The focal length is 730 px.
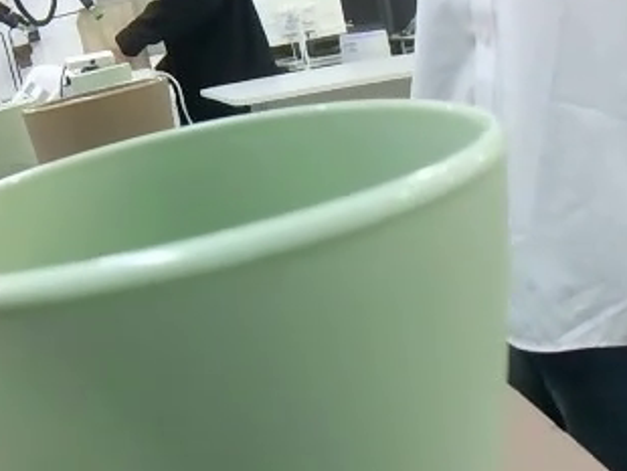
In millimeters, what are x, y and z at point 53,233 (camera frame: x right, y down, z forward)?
(-40, -1, 108)

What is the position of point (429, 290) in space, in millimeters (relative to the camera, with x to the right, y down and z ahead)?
(10, 4, 60)

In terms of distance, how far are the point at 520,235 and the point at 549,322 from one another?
7.6 centimetres

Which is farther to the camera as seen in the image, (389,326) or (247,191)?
(247,191)

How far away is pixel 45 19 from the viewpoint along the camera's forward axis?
2.287 meters

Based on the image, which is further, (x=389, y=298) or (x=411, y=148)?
(x=411, y=148)

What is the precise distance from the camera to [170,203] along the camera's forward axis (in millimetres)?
118

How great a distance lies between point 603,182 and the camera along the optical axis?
54.0 cm

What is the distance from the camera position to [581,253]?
1.839 feet

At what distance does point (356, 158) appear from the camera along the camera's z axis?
0.360 feet

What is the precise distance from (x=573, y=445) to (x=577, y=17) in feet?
1.173

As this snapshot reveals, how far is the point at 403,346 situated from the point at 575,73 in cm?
52.8

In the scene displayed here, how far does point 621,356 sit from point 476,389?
59.8cm

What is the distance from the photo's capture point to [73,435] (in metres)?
0.056

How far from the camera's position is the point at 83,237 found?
0.112 meters

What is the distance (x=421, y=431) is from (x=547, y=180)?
0.536 metres

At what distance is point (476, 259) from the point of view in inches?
2.54

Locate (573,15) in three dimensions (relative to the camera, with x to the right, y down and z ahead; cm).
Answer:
(20.1, -17.1, 51.8)

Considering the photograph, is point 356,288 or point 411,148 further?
point 411,148

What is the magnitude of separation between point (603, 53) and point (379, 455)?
527 mm

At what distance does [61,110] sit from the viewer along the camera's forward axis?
1.197 ft
